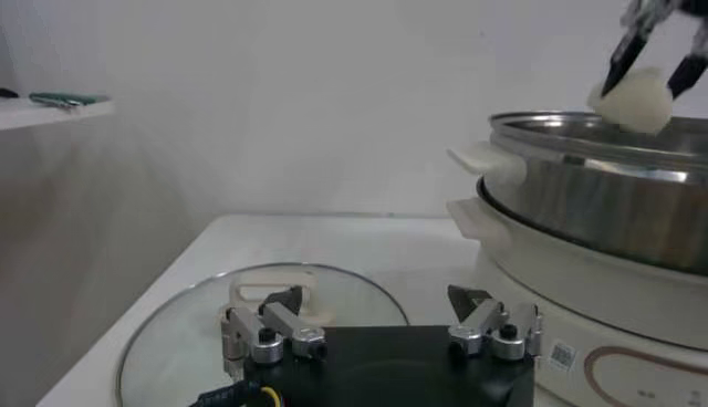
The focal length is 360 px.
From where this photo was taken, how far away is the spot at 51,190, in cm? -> 69.0
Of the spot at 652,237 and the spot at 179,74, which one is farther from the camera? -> spot at 179,74
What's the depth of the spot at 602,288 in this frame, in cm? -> 25.5
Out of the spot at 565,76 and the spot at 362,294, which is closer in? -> spot at 362,294
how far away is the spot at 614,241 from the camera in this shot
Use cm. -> 24.0
